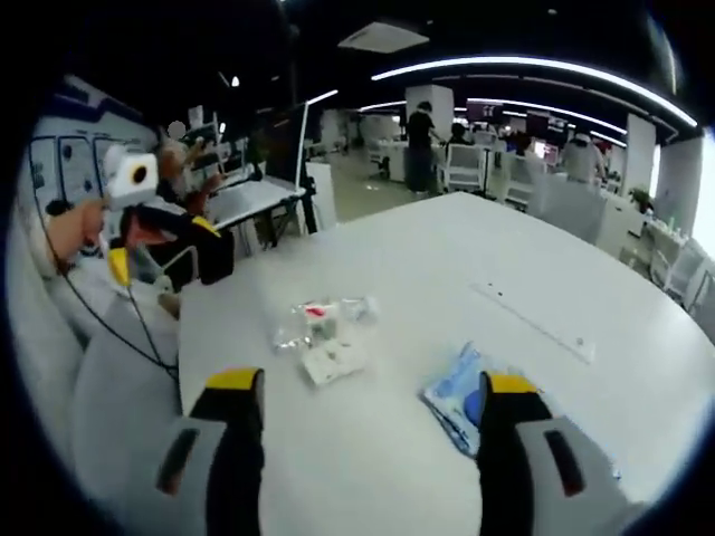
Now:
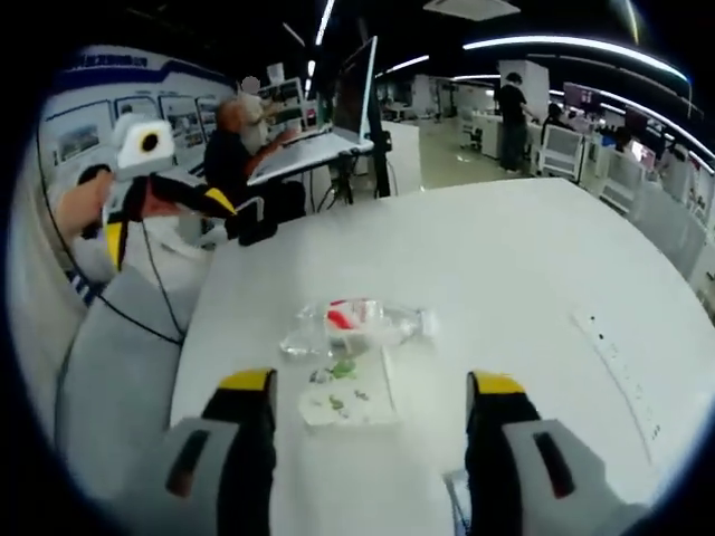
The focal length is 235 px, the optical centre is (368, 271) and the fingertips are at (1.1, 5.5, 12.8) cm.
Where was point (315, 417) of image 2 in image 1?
[316, 367]
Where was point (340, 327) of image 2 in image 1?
[317, 316]
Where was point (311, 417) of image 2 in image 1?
[312, 368]
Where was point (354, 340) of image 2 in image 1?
[329, 322]
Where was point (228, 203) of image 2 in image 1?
[214, 230]
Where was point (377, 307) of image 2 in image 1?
[338, 301]
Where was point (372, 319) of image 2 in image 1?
[337, 308]
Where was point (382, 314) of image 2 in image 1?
[342, 304]
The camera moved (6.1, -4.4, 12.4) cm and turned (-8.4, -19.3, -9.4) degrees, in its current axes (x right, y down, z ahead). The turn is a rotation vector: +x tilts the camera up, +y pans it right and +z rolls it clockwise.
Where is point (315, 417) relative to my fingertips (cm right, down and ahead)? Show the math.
Match in image 1: (316, 367)
Lens distortion: too large to triangulate
Depth ≈ 16.2 cm
Right of the camera ≈ -4.3 cm
Down from the camera ≈ 12.0 cm
From the fingertips = (right, down, depth) - fingertips = (-4.3, 12.0, 16.2) - (1.1, 5.5, 12.8) = (-5.4, 6.5, 3.4) cm
Between the fingers? no
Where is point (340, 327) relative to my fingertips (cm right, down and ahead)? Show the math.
Match in image 1: (317, 316)
Lens distortion: small
Corrected for the turn = (317, 316) rotated by (8.4, 19.3, 9.4) degrees = (393, 278)
Parallax in x = 393 - 340 = 53 px
Pixels from centre = 393 - 368 = 25 px
Depth = (focal length × move right - pixels from centre × move ahead) / parallax = (235 × 6.1 - 25 × 12.4) / 53 = (1433.5 - 310) / 53 = 1123.5 / 53 = 21.2 cm
Right of the camera ≈ -2.6 cm
Down from the camera ≈ 5.2 cm
From the fingertips = (right, down, depth) - fingertips = (-2.6, 5.2, 21.2) - (1.1, 5.5, 12.8) = (-3.7, -0.3, 8.4) cm
Between the fingers? no
